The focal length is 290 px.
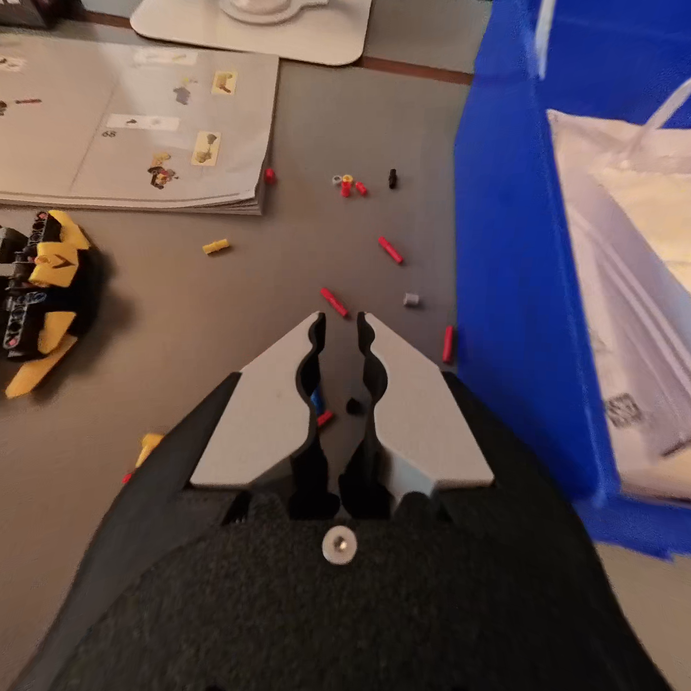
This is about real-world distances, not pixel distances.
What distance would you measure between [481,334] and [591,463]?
8.2 centimetres

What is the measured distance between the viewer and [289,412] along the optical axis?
8.0cm

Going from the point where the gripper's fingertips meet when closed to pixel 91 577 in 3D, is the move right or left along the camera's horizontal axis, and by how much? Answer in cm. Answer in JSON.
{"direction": "left", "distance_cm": 4.2}

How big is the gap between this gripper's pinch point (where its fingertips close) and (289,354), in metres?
0.056

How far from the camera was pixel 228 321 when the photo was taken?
0.582ft

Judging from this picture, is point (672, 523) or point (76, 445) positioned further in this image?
point (76, 445)

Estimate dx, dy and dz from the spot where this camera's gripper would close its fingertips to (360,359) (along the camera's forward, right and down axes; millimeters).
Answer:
(22, 10, 23)

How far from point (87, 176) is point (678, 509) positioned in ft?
1.215

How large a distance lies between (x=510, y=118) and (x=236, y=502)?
0.579ft

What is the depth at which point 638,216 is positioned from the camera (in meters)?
0.174

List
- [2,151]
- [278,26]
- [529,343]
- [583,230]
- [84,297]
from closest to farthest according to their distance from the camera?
[529,343] < [583,230] < [84,297] < [2,151] < [278,26]

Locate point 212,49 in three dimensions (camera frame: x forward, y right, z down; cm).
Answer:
(28.0, -12.9, -28.6)

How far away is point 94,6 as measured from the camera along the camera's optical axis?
289 mm

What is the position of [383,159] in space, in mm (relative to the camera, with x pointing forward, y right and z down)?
(238, 31, -153)

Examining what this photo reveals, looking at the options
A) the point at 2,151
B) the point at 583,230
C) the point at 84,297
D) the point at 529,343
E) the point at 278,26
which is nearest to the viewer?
the point at 529,343

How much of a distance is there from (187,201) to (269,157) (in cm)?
7.5

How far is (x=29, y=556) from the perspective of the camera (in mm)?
130

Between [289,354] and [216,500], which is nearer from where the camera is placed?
[216,500]

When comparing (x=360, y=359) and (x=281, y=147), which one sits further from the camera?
(x=281, y=147)

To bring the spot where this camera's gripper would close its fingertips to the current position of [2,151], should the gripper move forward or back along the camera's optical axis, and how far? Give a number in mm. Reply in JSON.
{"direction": "forward", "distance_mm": 57}

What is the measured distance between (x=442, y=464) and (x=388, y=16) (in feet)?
1.526

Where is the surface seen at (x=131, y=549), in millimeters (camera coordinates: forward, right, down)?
(53, -39, 37)

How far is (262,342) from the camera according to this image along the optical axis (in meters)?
0.174

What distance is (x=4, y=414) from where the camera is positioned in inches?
5.92

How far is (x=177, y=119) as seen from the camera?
0.774 ft

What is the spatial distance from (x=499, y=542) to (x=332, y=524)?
0.031 metres

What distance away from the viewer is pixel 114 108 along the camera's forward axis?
234mm
